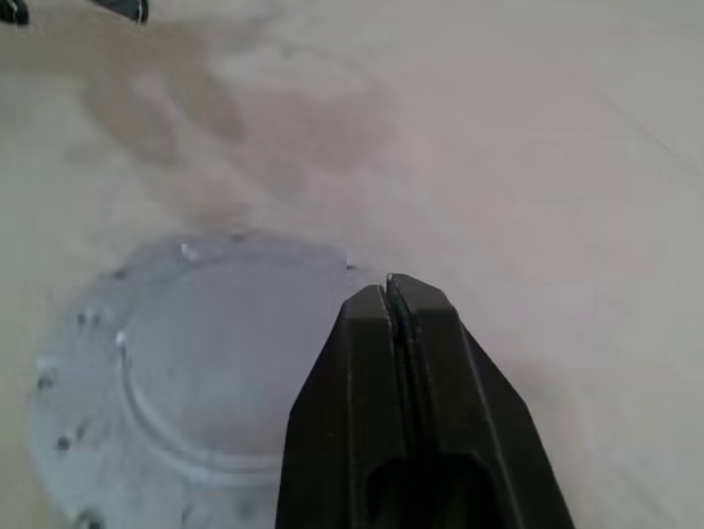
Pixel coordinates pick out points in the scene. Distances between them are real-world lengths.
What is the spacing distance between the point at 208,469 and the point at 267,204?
0.113 metres

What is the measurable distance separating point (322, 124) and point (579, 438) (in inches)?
6.64

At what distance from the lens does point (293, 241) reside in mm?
188

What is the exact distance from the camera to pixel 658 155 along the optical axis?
0.852 ft

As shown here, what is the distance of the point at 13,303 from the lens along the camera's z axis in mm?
155

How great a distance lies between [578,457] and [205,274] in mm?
128

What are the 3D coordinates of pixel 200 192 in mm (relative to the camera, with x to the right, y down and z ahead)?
(-61, -29, 202)

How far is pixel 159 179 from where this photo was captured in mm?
205

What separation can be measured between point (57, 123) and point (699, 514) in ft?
0.900

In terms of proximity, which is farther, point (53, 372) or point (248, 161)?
point (248, 161)

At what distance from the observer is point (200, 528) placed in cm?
10.6

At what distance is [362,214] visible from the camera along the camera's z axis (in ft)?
0.667

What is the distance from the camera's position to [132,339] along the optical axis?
0.142 meters

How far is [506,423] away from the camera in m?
0.062

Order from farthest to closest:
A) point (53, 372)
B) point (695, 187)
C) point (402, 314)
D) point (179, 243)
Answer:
point (695, 187)
point (179, 243)
point (53, 372)
point (402, 314)

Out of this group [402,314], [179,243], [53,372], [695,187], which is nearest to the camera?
[402,314]

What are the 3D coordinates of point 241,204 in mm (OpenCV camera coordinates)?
(-44, -24, 200)

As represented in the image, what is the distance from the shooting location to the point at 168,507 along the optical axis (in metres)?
0.108

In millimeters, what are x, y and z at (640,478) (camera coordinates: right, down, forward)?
(82, 61, 146)

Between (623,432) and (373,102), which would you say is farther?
(373,102)

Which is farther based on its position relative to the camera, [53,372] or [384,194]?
[384,194]

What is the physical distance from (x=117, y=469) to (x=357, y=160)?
155 millimetres

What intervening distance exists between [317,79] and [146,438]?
0.681ft
